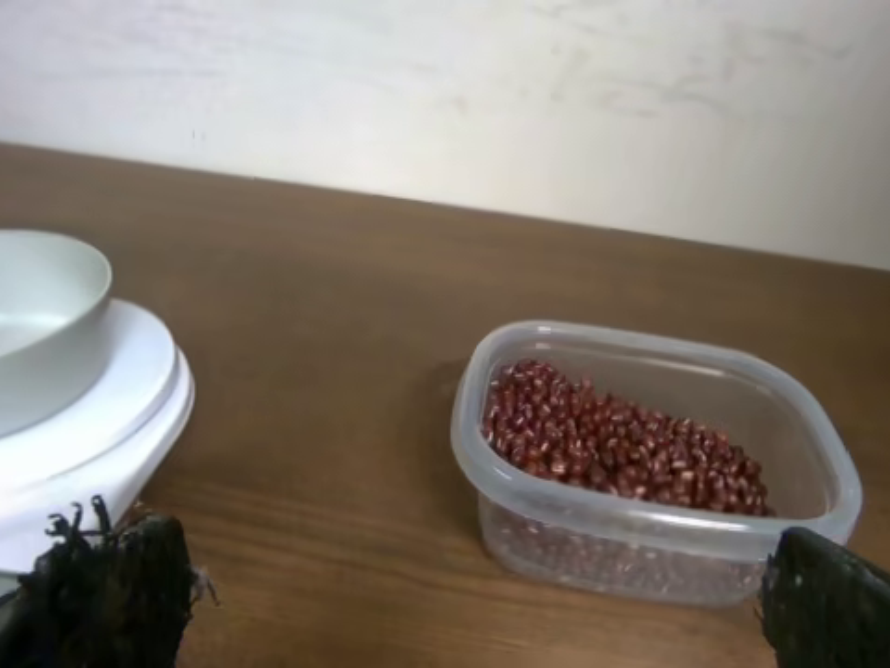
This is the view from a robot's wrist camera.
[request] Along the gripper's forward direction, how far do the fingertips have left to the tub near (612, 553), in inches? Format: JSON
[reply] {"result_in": 4.1}
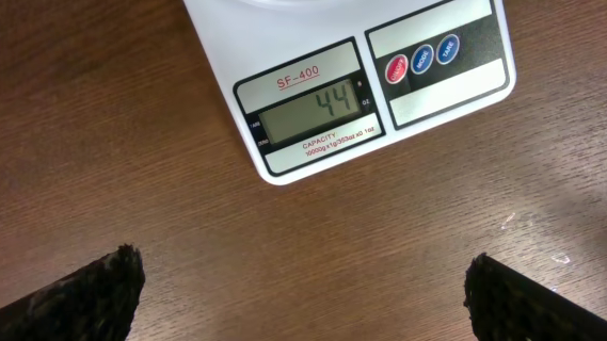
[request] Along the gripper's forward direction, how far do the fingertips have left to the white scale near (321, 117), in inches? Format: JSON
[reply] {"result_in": 4.2}
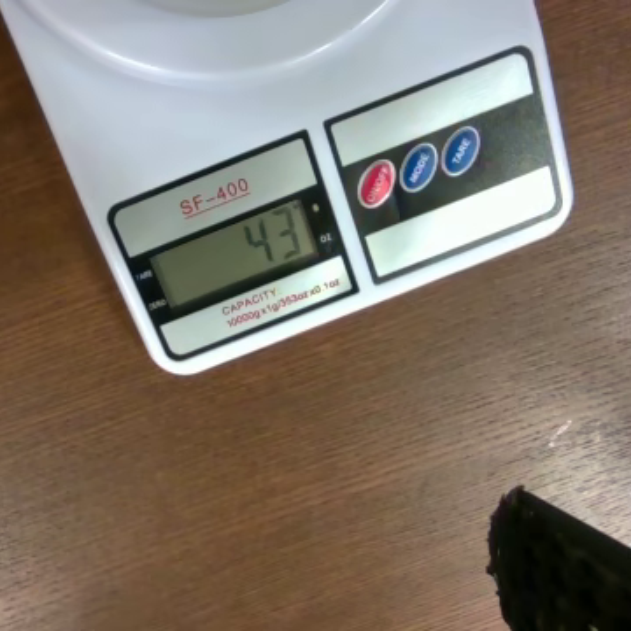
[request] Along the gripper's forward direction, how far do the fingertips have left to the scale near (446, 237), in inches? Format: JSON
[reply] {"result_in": 4.4}
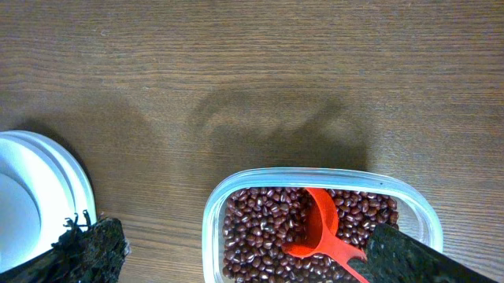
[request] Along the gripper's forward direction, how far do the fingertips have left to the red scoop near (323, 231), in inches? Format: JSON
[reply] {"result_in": 2.7}
